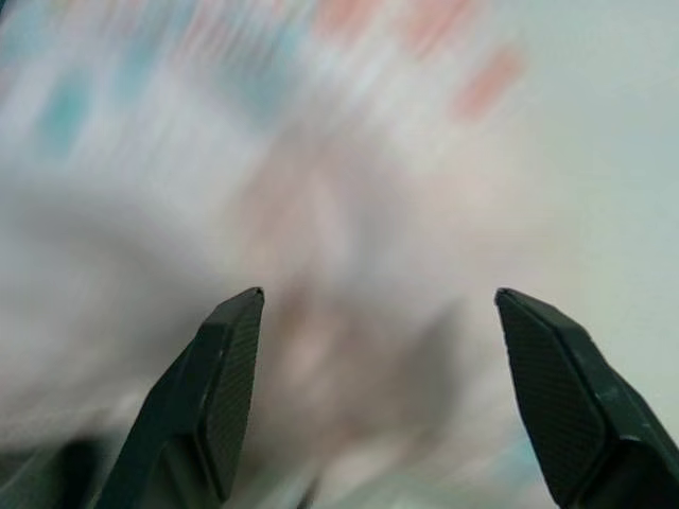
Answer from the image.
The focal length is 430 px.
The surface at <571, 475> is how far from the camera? 2.9 inches.
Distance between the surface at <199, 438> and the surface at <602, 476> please 2.5 inches.
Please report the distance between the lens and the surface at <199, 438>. 2.6 inches.
